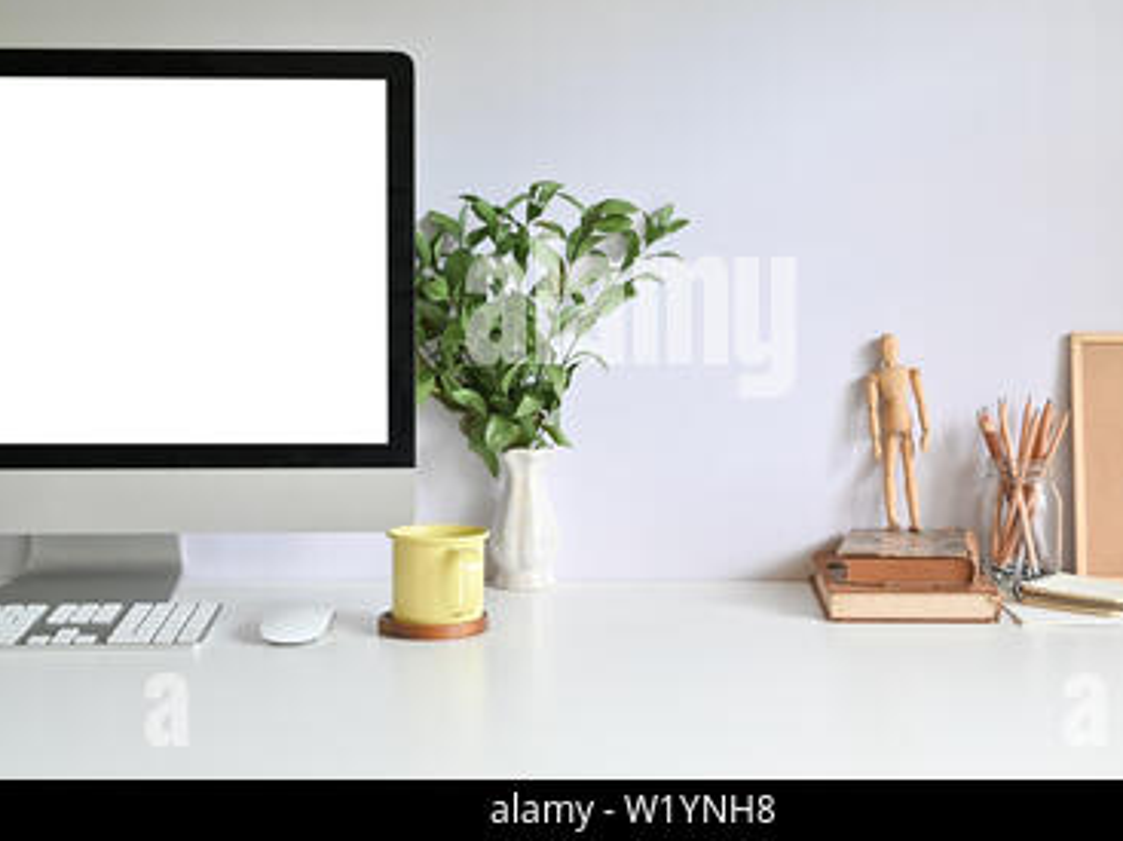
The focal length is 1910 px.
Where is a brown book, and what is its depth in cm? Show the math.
Position in the image: (910, 603)
Edge pixels: (815, 594), (999, 607)
Apparent span = sqrt((999 - 815)^2 + (607 - 594)^2) = 184 px
Actual span ≈ 16.7 cm
Depth = focal length * actual span / apparent span = 1910 * 16.7 / 184 = 173.4 cm
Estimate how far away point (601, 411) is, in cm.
193.3
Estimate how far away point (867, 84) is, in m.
1.924
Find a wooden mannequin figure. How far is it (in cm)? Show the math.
Position in the image: (898, 426)
Edge pixels: (888, 334), (913, 530)
Apparent span = sqrt((913 - 888)^2 + (530 - 334)^2) = 198 px
Actual span ≈ 19.7 cm
Depth = focal length * actual span / apparent span = 1910 * 19.7 / 198 = 190.0 cm
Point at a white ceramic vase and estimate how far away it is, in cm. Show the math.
Position in the image: (524, 524)
Edge pixels: (521, 588), (527, 451)
Apparent span = sqrt((527 - 521)^2 + (588 - 451)^2) = 137 px
Actual span ≈ 13.5 cm
Depth = focal length * actual span / apparent span = 1910 * 13.5 / 137 = 188.2 cm
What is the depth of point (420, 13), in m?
1.931
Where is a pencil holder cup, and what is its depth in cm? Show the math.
Position in the image: (1023, 524)
Edge pixels: (1017, 472), (1029, 579)
Apparent span = sqrt((1029 - 1017)^2 + (579 - 472)^2) = 108 px
Actual span ≈ 10.6 cm
Depth = focal length * actual span / apparent span = 1910 * 10.6 / 108 = 187.5 cm
